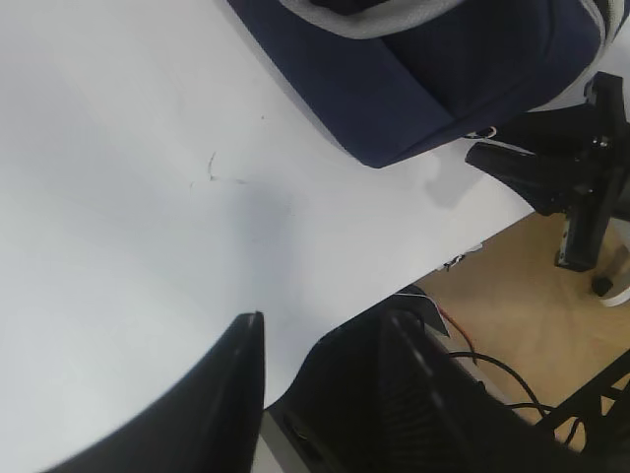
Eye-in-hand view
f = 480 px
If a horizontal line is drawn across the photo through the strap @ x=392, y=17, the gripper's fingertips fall below it.
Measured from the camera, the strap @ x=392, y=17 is 226 mm away.
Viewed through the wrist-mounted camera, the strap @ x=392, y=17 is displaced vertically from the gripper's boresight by 83 mm up.
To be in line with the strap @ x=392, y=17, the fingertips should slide 32 mm to the right.
